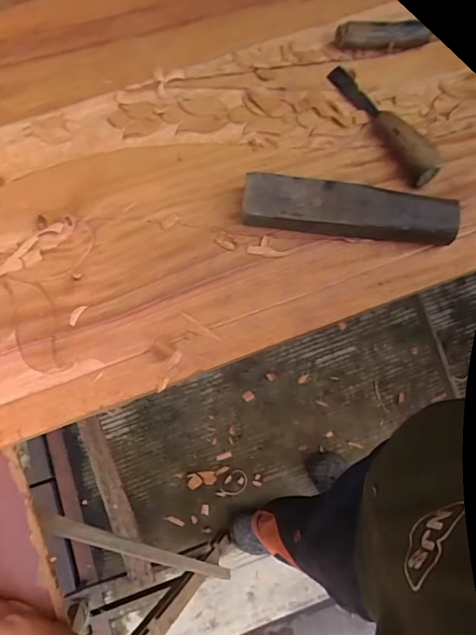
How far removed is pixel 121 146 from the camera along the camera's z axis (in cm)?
60.4

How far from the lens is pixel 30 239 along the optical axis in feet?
1.852

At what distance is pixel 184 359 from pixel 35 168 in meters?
0.323

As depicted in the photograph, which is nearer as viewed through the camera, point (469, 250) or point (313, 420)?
point (469, 250)

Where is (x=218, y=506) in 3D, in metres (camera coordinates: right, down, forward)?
(-0.059, 0.568, 1.353)

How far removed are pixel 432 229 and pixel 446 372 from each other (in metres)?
1.000

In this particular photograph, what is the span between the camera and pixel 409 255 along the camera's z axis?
56.4 centimetres

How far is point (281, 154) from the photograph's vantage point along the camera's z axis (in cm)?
59.3

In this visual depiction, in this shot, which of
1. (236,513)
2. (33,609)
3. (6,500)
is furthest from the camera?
(236,513)

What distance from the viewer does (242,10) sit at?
2.079 feet

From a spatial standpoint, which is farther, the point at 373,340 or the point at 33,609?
the point at 373,340

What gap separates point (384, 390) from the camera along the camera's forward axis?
4.601 feet

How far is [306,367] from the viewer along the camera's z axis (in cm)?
142.7

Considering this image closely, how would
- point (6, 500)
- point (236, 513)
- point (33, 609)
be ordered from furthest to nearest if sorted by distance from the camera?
point (236, 513) → point (6, 500) → point (33, 609)

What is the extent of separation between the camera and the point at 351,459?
1359mm

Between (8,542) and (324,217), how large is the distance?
1.774 feet

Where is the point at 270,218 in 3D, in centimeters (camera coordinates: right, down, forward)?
(3.9, -11.9, 54.2)

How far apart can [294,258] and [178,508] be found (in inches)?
41.70

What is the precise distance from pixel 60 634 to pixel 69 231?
0.454 metres

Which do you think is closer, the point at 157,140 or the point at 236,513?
the point at 157,140

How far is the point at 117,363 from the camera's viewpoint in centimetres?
53.9

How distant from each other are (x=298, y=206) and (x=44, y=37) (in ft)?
1.448

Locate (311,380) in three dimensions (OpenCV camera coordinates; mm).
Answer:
(233, 200, 1419)
